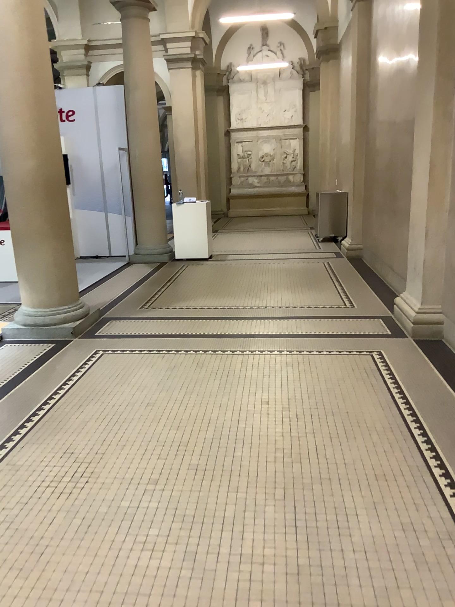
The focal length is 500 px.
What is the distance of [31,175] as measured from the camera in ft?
15.0

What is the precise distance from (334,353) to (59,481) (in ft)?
7.78

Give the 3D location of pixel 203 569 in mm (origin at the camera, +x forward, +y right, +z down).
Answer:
(1926, -87, 1038)

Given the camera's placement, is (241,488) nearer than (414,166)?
Yes

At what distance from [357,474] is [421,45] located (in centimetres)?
340

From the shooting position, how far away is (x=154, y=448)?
2.79 metres

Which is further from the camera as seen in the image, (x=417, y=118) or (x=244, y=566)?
(x=417, y=118)

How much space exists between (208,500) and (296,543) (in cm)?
47

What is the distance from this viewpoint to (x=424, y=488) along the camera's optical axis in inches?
92.4

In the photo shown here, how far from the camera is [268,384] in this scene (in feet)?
11.8

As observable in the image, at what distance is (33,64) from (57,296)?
81.8 inches

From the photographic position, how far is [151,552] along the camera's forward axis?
6.63 feet

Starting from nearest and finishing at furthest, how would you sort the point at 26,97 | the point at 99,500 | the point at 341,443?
1. the point at 99,500
2. the point at 341,443
3. the point at 26,97

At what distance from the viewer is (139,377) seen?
12.5ft

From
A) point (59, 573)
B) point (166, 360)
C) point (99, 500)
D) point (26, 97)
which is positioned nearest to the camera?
point (59, 573)

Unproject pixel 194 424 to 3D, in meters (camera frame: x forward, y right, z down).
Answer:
(3.05, -0.19, 0.77)

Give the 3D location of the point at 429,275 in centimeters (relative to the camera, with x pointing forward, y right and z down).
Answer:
(443, 178, -19)

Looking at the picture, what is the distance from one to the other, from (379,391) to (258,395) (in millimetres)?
808

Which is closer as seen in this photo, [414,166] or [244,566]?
[244,566]

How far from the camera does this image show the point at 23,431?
9.88 ft

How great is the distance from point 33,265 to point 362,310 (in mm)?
3183

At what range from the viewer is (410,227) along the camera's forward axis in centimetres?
452

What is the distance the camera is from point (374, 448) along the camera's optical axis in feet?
8.85
